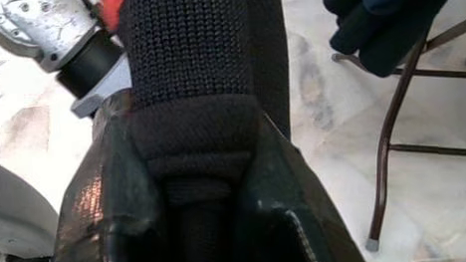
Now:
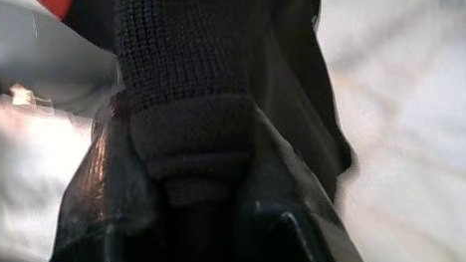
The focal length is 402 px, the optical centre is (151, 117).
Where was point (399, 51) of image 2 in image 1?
hidden
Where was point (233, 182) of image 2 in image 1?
on the gripper
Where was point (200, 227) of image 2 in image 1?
on the gripper
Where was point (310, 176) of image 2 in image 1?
on the gripper
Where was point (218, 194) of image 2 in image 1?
on the gripper
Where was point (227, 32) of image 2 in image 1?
on the gripper
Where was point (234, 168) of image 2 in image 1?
on the gripper
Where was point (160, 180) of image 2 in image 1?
on the gripper
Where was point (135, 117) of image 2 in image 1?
on the gripper
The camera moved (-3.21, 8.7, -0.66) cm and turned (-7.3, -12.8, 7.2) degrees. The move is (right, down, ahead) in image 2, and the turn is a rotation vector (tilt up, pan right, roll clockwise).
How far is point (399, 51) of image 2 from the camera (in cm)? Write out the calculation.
In image 1: hidden, so can't triangulate
Estimated depth ~ 94.1 cm
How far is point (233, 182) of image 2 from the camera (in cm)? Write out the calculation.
In image 1: it moves with the camera, so can't triangulate
Estimated depth ~ 6.2 cm
